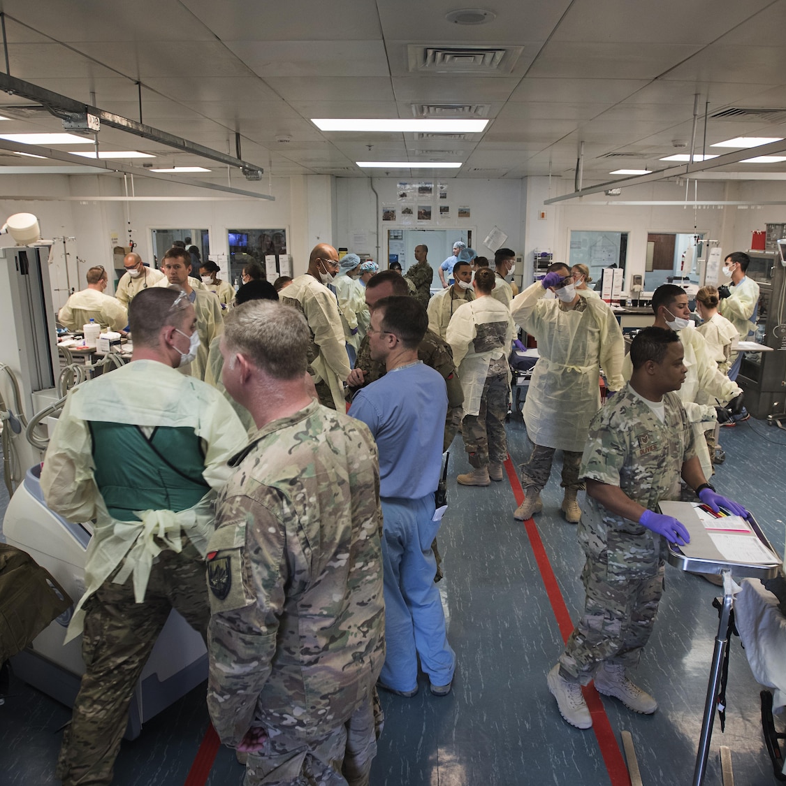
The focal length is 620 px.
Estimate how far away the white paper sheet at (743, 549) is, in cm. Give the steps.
Opposite edges: (708, 532), (777, 562)
Real span ≈ 24.2 cm
Span in the image = √((777 − 708)² + (562 − 532)²) = 75 px
Distance from the camera = focal length × real span / span in the image = 620 × 24.2 / 75 = 200.1 cm
